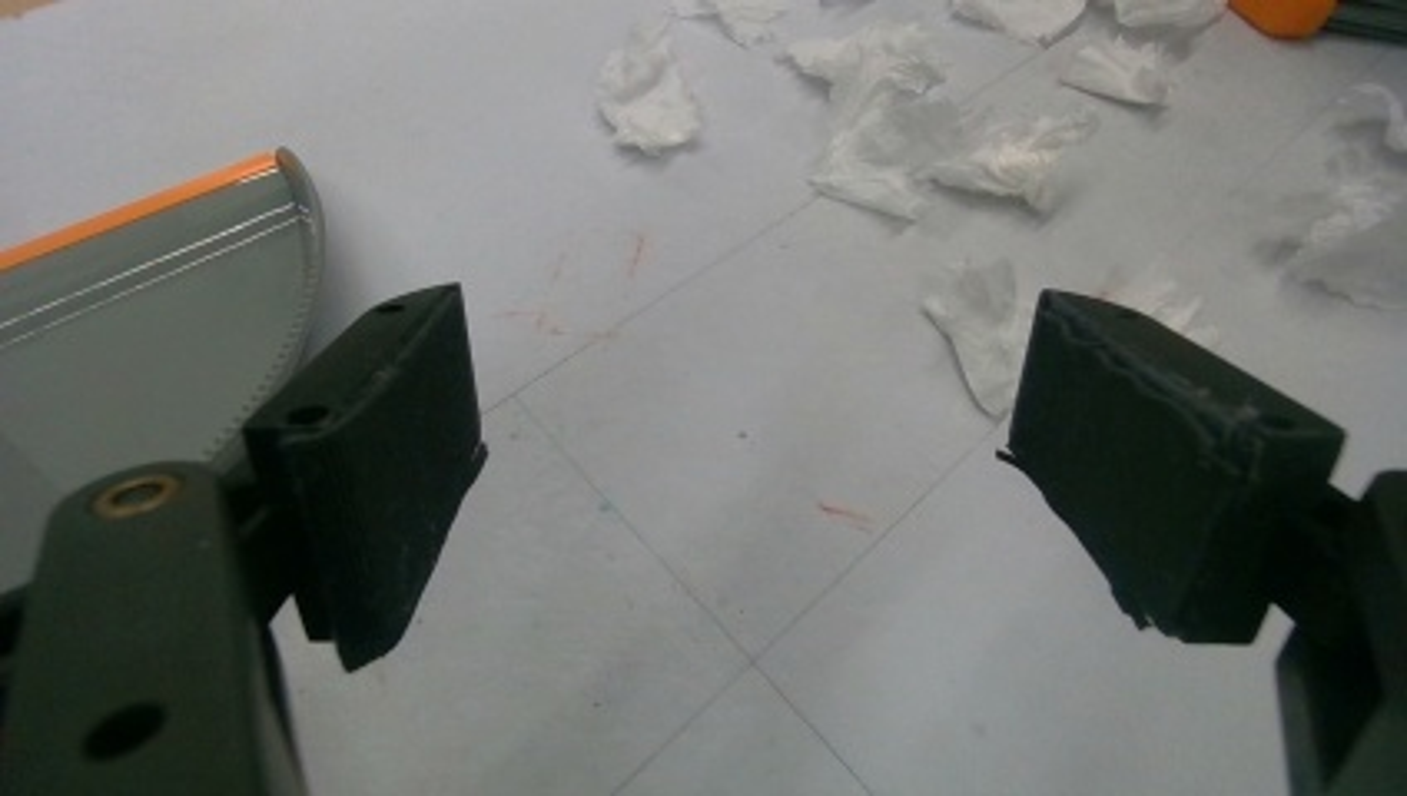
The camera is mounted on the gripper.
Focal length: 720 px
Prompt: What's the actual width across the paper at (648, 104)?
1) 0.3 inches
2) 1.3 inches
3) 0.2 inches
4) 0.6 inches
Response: 2

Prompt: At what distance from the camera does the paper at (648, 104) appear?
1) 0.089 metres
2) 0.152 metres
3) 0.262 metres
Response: 3

